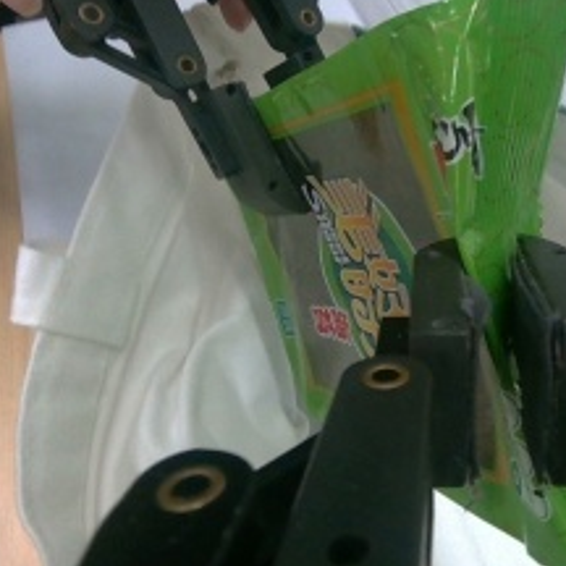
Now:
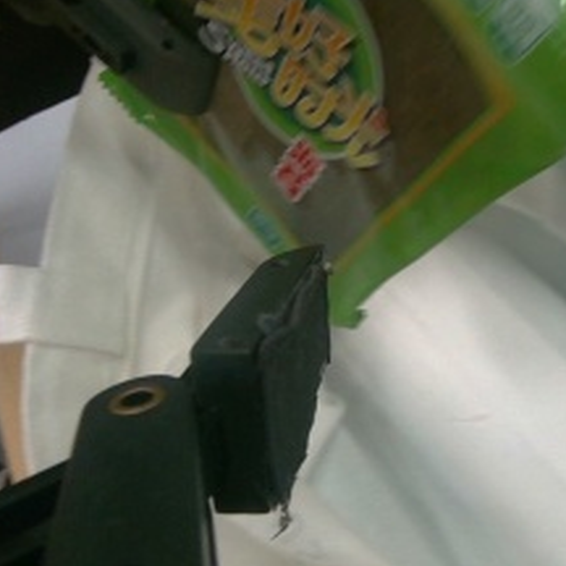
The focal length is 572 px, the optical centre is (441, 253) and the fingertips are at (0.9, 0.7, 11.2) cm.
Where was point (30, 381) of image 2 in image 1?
[33, 367]
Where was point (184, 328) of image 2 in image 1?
[180, 326]
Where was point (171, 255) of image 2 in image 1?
[188, 252]
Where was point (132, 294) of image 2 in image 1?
[143, 291]
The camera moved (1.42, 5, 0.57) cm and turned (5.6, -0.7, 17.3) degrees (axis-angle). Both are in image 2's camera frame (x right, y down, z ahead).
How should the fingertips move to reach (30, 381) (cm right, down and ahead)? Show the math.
In image 1: (33, 367)
Lens distortion: small
Corrected for the turn = (33, 367) rotated by (-5.6, 0.7, -17.3) degrees = (91, 544)
Parallax in y = 544 − 381 = 163 px
Pixels from centre = 544 − 253 = 291 px
Depth = (focal length × move down − pixels from centre × move ahead) ÷ parallax = (572 × 5 − 291 × 0.57) ÷ 163 = (2860 − 165.87) ÷ 163 = 2694.13 ÷ 163 = 16.5 cm
Right of the camera = (x − centre x) × depth ÷ focal length = (30 − 441) × 16.5 ÷ 572 = -11.9 cm
Down from the camera = (y − centre y) × depth ÷ focal length = (381 − 253) × 16.5 ÷ 572 = 3.7 cm
From the fingertips = (right, down, depth) − fingertips = (-11.9, 3.7, 16.5) − (0.9, 0.7, 11.2) = (-12.8, 3.0, 5.3) cm
If I closed now, would that point be between the fingertips? no
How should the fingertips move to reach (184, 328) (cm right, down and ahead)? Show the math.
In image 1: (180, 326)
Lens distortion: small
Corrected for the turn = (180, 326) rotated by (-5.6, 0.7, -17.3) degrees = (225, 458)
Parallax in y = 458 − 328 = 130 px
Pixels from centre = 458 − 253 = 205 px
Depth = (focal length × move down − pixels from centre × move ahead) ÷ parallax = (572 × 5 − 205 × 0.57) ÷ 130 = (2860 − 116.85) ÷ 130 = 2743.15 ÷ 130 = 21.1 cm
Right of the camera = (x − centre x) × depth ÷ focal length = (184 − 441) × 21.1 ÷ 572 = -9.5 cm
Down from the camera = (y − centre y) × depth ÷ focal length = (328 − 253) × 21.1 ÷ 572 = 2.8 cm
From the fingertips = (right, down, depth) − fingertips = (-9.5, 2.8, 21.1) − (0.9, 0.7, 11.2) = (-10.4, 2.1, 9.9) cm
If I closed now, would that point be between the fingertips? no
